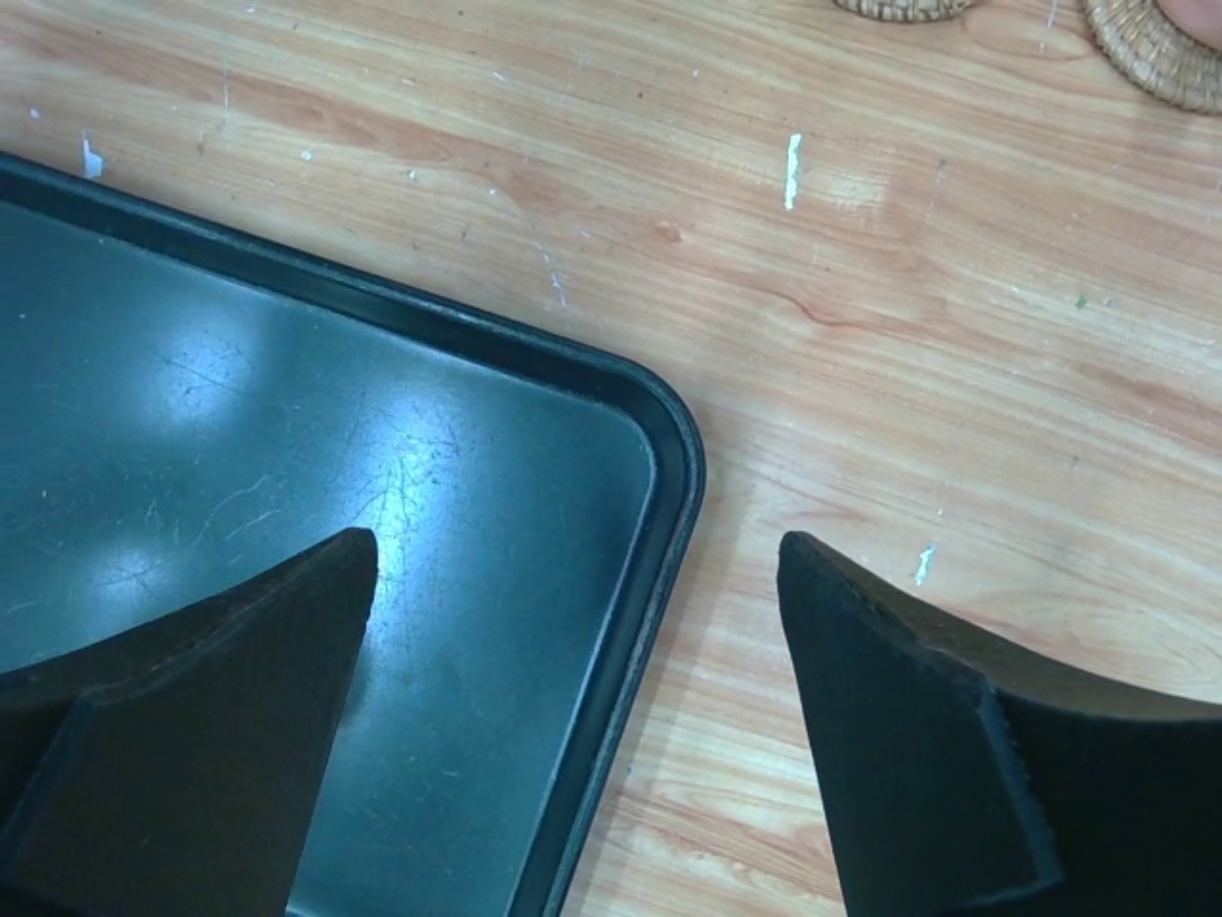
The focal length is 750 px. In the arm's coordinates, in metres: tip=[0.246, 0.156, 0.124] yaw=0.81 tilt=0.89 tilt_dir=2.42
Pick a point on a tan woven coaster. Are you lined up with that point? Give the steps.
Tan woven coaster: pixel (1142, 42)
Going straight down, the gripper lands at: (601, 516)
Gap right in the picture ~ 0.179 m
Gap up in the picture ~ 0.156 m
Picture right, in the arm's axes = (cos(yaw), sin(yaw)) = (cos(0.81), sin(0.81)) = (0.689, 0.724)
Picture up, in the arm's axes = (-sin(yaw), cos(yaw)) = (-0.724, 0.689)
Move = gap right * picture right + gap up * picture up = 0.179 * (0.689, 0.724) + 0.156 * (-0.724, 0.689) = (0.010, 0.237) m
New position = tip + move = (0.246, 0.156) + (0.010, 0.237) = (0.256, 0.393) m
Length of the move = sqrt(0.010**2 + 0.237**2) = 0.237 m
Lined up (within 0.02 m)? 0.237 >= 0.02, so no
